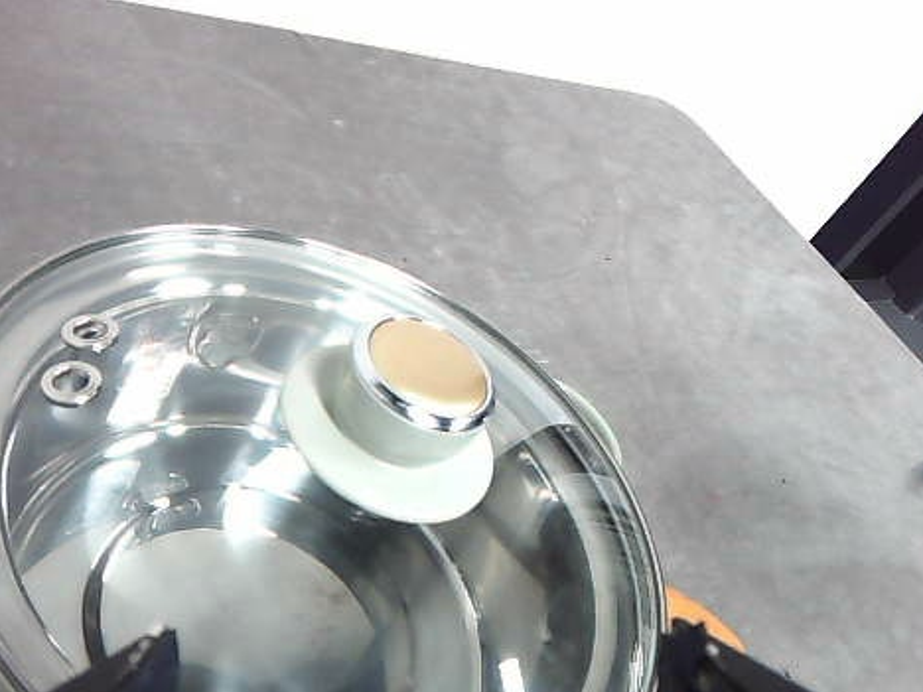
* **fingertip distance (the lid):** 25.6 cm
